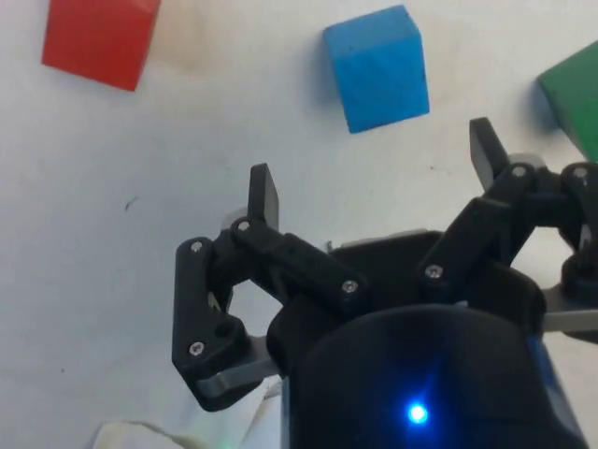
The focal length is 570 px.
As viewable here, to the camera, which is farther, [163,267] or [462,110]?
[163,267]

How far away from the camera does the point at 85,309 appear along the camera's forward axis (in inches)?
19.37

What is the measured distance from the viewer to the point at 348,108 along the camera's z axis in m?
0.329

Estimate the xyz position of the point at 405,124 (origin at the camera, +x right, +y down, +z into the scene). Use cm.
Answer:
(7.2, -7.6, 39.5)

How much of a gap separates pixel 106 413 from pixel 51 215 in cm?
25.6

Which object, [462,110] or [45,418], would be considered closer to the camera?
[462,110]

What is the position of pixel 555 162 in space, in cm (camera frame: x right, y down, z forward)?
(18.7, -5.3, 42.1)

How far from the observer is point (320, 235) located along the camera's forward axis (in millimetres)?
453

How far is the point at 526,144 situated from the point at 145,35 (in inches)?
10.63

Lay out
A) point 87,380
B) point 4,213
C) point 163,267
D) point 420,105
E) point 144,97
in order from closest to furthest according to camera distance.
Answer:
point 420,105
point 144,97
point 4,213
point 163,267
point 87,380

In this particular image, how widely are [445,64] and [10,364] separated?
460 millimetres

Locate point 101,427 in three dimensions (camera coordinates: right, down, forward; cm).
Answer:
(-21.0, 20.4, 60.4)

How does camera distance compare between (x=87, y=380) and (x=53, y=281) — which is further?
(x=87, y=380)

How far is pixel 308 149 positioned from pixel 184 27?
11.5 cm

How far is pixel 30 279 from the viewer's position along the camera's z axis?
46.7cm

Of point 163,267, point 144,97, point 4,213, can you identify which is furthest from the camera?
point 163,267

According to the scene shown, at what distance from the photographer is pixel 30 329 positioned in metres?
0.505

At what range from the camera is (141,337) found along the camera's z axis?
1.703 ft

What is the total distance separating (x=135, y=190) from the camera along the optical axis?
1.369ft

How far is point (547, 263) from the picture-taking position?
484mm

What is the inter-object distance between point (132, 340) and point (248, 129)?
0.244 meters

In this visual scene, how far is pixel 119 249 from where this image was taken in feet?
1.482

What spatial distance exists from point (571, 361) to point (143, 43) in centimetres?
50.0
